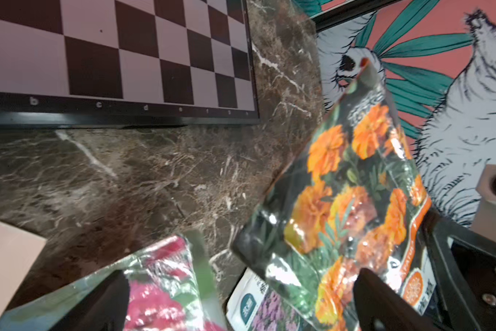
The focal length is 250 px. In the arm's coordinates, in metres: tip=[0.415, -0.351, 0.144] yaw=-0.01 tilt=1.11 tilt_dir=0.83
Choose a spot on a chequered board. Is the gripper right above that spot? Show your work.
Chequered board: pixel (48, 14)
Going straight down, the gripper lands at: (239, 281)
Error right in the image: about -0.055 m
Error up in the image: about 0.121 m
Image right, in the arm's axes = (cos(yaw), sin(yaw)) = (cos(-0.01), sin(-0.01)) = (1.000, -0.010)
Image up, in the arm's axes = (-sin(yaw), cos(yaw)) = (0.010, 1.000)
Move = error right * image right + error up * image up = -0.055 * (1.000, -0.010) + 0.121 * (0.010, 1.000) = (-0.054, 0.122) m
Target = tip + move = (0.415, -0.351) + (-0.054, 0.122) = (0.361, -0.229) m
Distance to move = sqrt((-0.054)^2 + 0.122^2) = 0.133 m
Lined up (within 0.02 m)? 0.133 >= 0.02, so no
